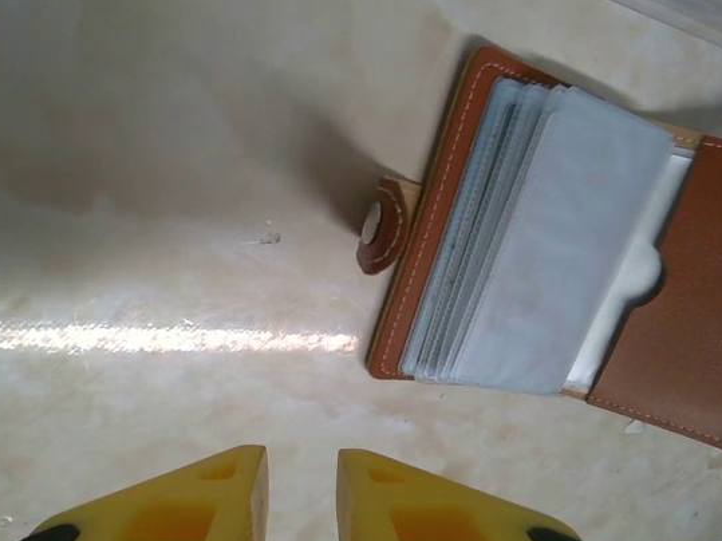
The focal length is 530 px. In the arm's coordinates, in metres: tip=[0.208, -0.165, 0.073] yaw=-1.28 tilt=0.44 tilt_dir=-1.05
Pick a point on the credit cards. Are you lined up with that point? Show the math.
Credit cards: at (638, 275)
Spot straight below the gripper: (209, 330)
Gap right in the picture ~ 0.154 m
Gap up in the picture ~ 0.001 m
Picture right, in the arm's axes = (cos(yaw), sin(yaw)) = (cos(-1.28), sin(-1.28)) = (0.287, -0.958)
Picture up, in the arm's axes = (-sin(yaw), cos(yaw)) = (0.958, 0.287)
Move = gap right * picture right + gap up * picture up = 0.154 * (0.287, -0.958) + 0.001 * (0.958, 0.287) = (0.045, -0.147) m
New position = tip + move = (0.208, -0.165) + (0.045, -0.147) = (0.253, -0.312) m
Distance to move = sqrt(0.045**2 + (-0.147)**2) = 0.154 m
Lined up (within 0.02 m)? 0.154 >= 0.02, so no
